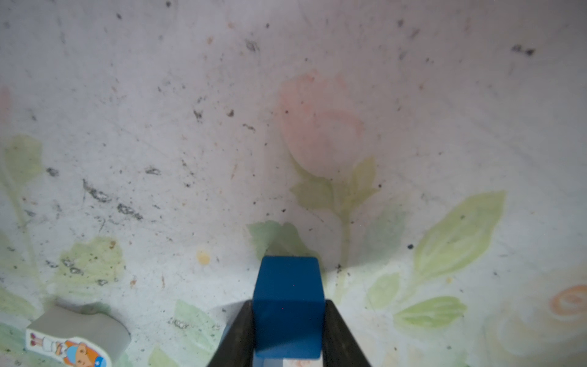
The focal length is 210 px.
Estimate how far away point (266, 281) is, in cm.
9.1
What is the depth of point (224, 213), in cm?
10.4
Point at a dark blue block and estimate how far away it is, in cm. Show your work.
Position in the image: (288, 296)
Edges: (252, 307), (324, 307)
Span in pixels = 324 - 252 = 72 px
Actual span ≈ 2.8 cm
Depth = focal length · actual span / span in pixels = 210 · 2.8 / 72 = 8.2 cm
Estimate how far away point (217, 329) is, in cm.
13.0
